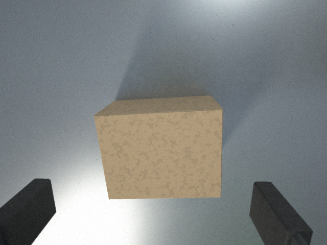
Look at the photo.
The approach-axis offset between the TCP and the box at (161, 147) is 0.056 m.
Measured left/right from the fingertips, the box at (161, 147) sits 0.004 m right.
